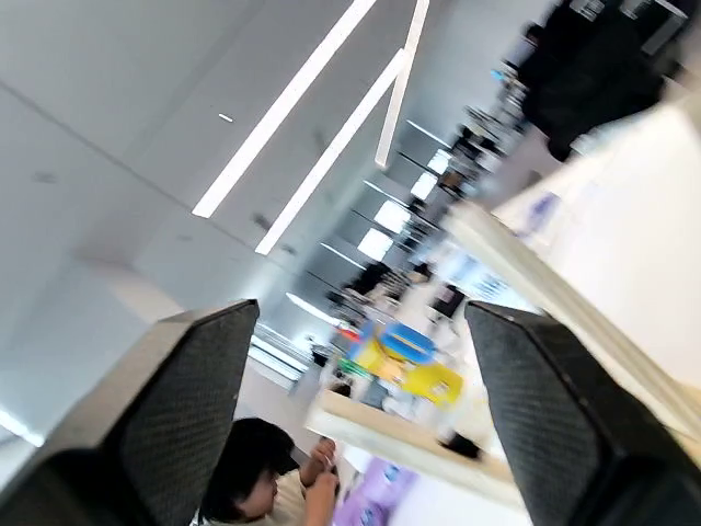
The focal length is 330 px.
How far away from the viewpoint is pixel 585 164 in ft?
2.228

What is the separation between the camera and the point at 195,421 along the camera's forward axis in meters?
0.066

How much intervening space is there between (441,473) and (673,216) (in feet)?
1.304

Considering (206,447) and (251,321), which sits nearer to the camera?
(206,447)

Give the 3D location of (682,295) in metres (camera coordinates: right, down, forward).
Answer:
(0.297, 0.007, 0.300)

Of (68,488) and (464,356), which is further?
(464,356)

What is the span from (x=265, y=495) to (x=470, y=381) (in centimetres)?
69.9

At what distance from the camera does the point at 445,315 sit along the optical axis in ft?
2.729

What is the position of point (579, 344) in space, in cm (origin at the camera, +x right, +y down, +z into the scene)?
(4.2, 1.1, 6.3)

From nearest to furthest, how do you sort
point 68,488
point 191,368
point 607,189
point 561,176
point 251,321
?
point 68,488
point 191,368
point 251,321
point 607,189
point 561,176

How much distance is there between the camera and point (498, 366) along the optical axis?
3.04 inches

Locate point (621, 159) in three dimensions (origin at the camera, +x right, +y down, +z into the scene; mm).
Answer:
(445, -215, 558)

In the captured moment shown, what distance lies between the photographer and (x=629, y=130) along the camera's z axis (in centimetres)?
59.6

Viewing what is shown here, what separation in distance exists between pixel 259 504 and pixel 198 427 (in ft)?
3.404

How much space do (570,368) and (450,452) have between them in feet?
0.596

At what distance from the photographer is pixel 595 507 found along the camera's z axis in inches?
1.87

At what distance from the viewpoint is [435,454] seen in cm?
20.7

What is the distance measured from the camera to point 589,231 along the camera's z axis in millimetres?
514

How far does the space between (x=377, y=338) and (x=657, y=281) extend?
0.364 metres

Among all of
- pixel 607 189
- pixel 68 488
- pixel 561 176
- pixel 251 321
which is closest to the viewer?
pixel 68 488

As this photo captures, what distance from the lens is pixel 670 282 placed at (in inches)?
12.64
